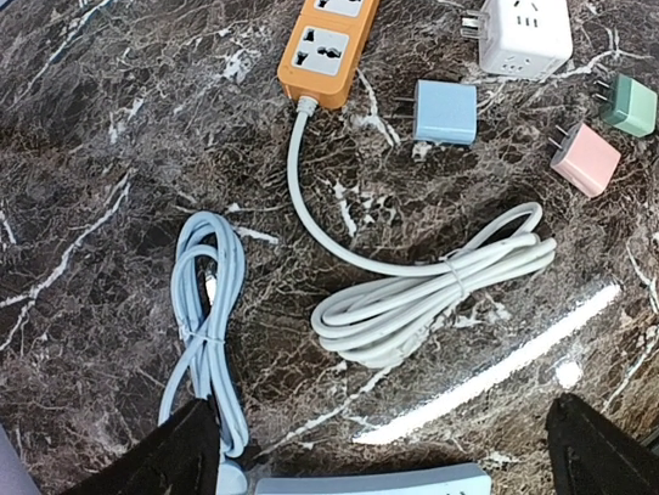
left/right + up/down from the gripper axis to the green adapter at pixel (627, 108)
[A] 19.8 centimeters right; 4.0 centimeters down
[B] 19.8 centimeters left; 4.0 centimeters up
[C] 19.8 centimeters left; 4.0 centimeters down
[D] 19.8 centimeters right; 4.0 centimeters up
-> [D]
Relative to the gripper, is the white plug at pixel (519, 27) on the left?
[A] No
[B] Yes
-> [A]
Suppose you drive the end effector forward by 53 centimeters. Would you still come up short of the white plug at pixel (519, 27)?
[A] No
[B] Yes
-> [A]
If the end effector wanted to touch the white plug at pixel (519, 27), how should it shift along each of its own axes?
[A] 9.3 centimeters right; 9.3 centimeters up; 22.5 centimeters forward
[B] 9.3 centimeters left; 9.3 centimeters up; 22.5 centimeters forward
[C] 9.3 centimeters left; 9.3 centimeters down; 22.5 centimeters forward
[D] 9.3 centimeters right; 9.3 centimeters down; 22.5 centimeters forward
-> [A]
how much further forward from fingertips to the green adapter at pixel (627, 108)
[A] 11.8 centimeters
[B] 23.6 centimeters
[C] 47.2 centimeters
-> [B]
